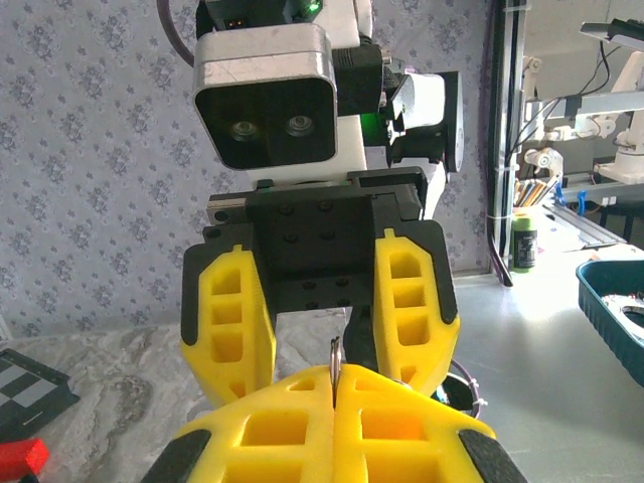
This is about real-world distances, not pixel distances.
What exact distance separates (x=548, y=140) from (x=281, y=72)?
1192mm

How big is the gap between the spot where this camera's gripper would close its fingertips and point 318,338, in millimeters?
558

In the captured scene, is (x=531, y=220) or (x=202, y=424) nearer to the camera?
(x=202, y=424)

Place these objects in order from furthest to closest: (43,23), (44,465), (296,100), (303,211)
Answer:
(43,23) > (44,465) > (303,211) > (296,100)

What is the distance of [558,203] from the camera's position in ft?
3.382

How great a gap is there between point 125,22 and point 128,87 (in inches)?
3.72

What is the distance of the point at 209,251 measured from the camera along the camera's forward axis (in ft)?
0.489

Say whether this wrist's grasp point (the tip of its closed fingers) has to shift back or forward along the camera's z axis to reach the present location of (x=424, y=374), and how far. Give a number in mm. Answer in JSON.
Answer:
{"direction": "forward", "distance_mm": 30}

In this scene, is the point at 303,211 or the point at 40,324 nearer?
the point at 303,211

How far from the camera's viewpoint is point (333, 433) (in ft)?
0.207

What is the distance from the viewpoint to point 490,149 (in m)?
0.676

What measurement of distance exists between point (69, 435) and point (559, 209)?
109.8 cm

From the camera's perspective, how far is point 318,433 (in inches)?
2.49

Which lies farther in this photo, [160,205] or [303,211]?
[160,205]

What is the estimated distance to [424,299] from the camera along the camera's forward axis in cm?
13.7

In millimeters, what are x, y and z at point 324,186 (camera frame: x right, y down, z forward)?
(-1, -24, 169)

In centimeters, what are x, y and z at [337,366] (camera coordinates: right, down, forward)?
(0.2, 2.8, 8.7)

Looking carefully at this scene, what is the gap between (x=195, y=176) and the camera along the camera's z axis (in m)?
0.703

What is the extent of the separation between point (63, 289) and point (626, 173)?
1416mm

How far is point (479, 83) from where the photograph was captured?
65.2 centimetres

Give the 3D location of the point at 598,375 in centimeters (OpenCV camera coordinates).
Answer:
(34.5, 17.0, 49.6)

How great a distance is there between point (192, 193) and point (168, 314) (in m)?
0.269

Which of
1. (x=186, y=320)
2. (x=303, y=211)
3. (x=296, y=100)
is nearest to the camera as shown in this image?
(x=296, y=100)

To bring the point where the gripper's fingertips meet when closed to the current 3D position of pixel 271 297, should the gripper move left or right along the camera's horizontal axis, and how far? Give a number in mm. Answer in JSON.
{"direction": "left", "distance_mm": 27}

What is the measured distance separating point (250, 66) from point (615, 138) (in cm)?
140.0

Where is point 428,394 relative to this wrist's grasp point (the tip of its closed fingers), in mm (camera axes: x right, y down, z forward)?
(31, 14, 34)

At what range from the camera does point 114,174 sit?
699 millimetres
